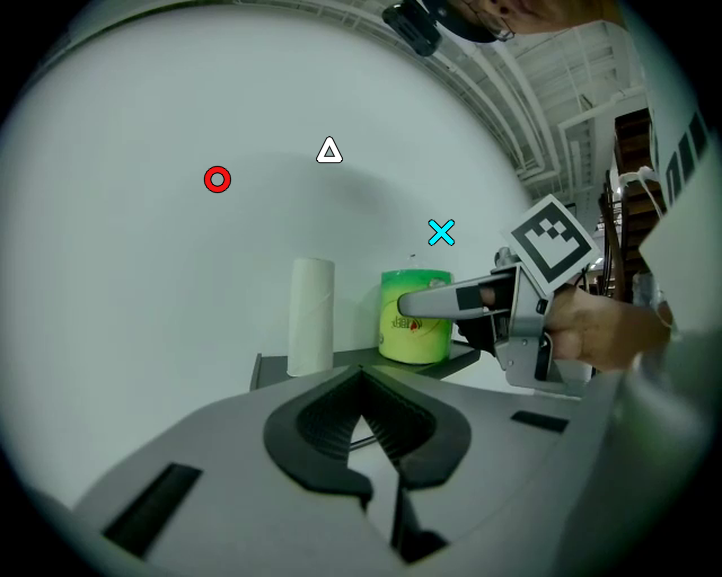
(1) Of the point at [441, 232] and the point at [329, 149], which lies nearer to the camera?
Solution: the point at [329, 149]
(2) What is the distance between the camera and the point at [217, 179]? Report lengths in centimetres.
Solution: about 15.1 centimetres
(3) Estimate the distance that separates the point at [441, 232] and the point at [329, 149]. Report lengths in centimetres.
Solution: about 26.5 centimetres
